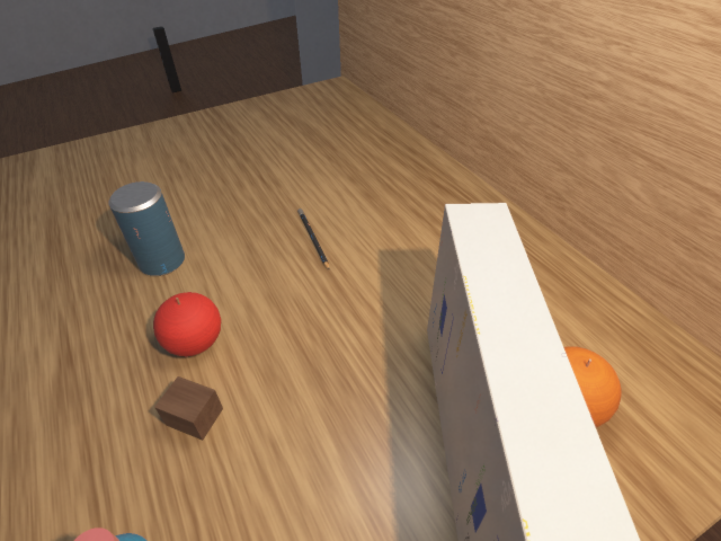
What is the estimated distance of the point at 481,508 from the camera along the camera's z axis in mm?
335

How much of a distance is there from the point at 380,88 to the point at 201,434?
0.82m

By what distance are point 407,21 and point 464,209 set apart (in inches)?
22.59

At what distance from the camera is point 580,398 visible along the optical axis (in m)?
0.30

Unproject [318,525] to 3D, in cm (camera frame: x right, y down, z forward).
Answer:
(-3.9, 23.6, 43.0)

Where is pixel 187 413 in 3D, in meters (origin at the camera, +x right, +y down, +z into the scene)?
(-0.175, 0.144, 0.468)

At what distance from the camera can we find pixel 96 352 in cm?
57.1

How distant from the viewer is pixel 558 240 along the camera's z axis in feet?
2.33

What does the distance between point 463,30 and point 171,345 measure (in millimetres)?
635

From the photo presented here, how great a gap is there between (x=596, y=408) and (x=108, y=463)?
487mm

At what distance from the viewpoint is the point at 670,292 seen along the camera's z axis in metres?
0.58

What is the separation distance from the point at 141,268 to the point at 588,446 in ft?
1.95

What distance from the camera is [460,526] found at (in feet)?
1.34

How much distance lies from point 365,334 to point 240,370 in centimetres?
15.8

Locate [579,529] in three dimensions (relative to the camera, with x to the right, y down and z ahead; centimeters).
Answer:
(11.5, 13.6, 24.8)

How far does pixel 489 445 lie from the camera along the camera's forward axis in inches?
12.25

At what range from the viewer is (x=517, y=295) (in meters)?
0.37

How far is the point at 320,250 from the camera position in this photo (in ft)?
2.26
